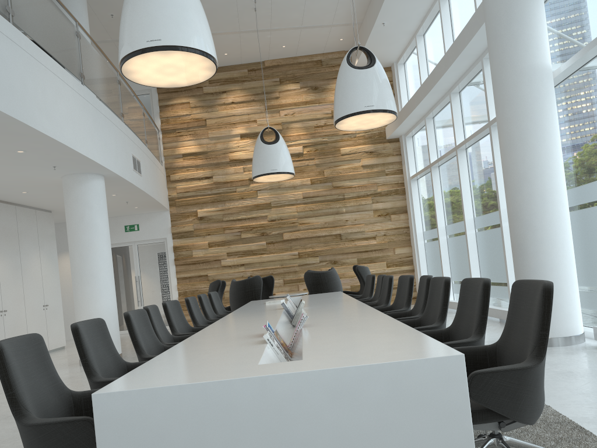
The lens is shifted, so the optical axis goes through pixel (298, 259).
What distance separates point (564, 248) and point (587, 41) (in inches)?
91.1

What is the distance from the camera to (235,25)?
1146 cm

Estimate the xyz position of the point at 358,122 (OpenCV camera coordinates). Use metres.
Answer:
(0.82, -1.88, 7.11)

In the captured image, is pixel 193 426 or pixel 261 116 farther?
pixel 261 116

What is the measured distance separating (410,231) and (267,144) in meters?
4.83

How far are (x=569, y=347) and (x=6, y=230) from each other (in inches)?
380

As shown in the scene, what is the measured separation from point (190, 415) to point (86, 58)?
7513 mm

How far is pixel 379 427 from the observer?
206 centimetres

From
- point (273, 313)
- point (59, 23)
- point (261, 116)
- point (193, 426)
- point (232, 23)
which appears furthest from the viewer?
point (261, 116)

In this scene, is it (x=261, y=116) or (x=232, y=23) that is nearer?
(x=232, y=23)

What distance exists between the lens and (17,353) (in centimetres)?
242

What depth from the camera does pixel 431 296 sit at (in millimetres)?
4349

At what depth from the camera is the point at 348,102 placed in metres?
6.79

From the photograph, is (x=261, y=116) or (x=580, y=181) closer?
(x=580, y=181)

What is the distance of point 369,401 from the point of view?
2060mm

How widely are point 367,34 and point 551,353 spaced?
28.6 ft

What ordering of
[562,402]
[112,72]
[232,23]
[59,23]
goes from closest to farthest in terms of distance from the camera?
1. [562,402]
2. [59,23]
3. [112,72]
4. [232,23]

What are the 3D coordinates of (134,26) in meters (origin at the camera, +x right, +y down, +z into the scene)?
(-1.38, -1.96, 4.35)

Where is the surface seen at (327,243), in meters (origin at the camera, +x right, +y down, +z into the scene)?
(0.76, -0.42, 13.33)

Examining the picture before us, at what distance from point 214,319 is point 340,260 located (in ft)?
22.2

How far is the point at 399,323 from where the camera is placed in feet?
10.9

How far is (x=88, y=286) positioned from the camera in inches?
326

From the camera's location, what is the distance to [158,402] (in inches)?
81.3
